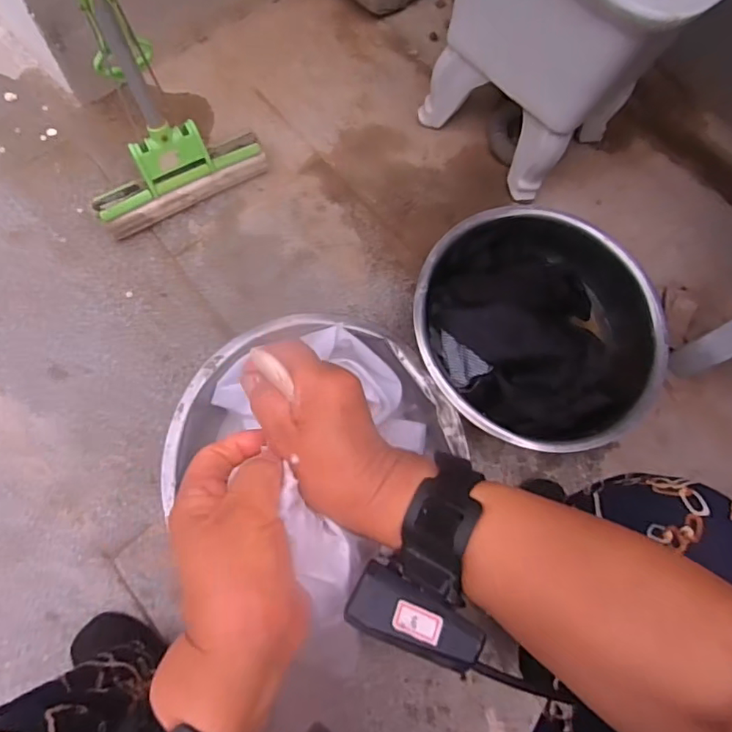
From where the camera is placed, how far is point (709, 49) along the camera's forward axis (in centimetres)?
91.1

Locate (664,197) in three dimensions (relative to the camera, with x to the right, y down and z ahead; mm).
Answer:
(501, -286, 877)

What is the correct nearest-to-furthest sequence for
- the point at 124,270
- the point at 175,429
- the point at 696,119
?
the point at 175,429 < the point at 124,270 < the point at 696,119

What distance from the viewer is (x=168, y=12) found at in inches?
33.24

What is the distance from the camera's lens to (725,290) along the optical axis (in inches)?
34.49

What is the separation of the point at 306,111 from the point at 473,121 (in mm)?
298

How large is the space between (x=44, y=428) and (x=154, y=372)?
0.507 feet

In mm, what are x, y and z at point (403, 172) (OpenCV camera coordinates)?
(64, -332, 881)

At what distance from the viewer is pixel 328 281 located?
2.699ft

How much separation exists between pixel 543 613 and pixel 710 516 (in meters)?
0.12

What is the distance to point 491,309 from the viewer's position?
72.8 cm

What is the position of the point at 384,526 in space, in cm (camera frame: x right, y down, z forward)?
(1.0, 8.6, 30.9)

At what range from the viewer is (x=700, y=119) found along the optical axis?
978 mm

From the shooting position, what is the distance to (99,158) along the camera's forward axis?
2.819 feet

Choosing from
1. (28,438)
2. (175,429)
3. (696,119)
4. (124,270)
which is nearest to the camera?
(175,429)

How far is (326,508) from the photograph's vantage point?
310mm

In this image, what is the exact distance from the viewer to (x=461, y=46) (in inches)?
29.39

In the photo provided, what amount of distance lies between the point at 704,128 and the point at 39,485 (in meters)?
1.25

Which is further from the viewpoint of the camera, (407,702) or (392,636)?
(407,702)

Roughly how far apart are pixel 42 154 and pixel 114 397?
1.442 ft

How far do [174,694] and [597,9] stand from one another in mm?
687

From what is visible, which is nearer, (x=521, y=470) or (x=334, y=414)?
(x=334, y=414)

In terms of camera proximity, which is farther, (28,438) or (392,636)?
(28,438)
